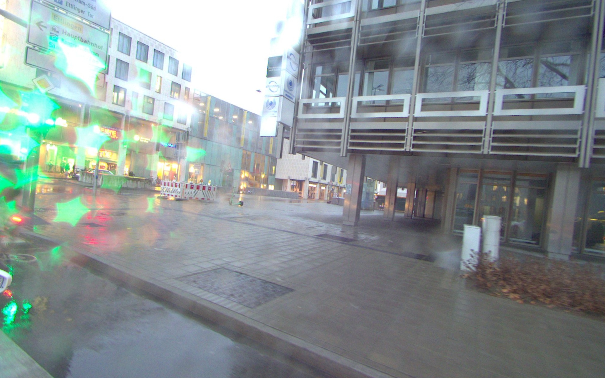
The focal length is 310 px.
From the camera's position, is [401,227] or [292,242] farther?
[401,227]

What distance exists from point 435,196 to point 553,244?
23.7 m

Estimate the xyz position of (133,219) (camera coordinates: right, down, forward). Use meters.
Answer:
(-5.28, 0.65, 9.66)

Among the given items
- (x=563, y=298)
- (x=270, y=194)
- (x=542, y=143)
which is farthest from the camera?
(x=270, y=194)

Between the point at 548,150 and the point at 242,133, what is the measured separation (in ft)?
206

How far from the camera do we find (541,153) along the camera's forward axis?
9.59 metres

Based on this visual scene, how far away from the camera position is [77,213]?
957 cm

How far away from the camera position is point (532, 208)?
16.8 metres

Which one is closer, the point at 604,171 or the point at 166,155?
the point at 604,171

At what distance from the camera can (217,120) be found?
6234 centimetres

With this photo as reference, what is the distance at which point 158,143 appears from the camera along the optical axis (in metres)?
48.5

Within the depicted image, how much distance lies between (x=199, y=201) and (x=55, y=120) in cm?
1158

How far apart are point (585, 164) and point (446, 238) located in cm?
496

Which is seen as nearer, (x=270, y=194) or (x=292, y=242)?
(x=292, y=242)

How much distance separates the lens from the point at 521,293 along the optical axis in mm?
5565

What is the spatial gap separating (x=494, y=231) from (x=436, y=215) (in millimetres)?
28293

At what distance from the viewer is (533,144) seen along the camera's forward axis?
9.65 meters

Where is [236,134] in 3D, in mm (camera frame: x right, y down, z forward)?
(-14479, -13189, 67027)

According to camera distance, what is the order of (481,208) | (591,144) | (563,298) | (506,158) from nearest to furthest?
(563,298) < (591,144) < (506,158) < (481,208)

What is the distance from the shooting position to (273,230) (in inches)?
400

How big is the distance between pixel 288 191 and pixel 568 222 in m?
68.4

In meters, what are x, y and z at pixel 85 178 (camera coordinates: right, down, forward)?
(-17.10, -1.47, 24.34)

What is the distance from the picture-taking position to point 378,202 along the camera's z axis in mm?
58402
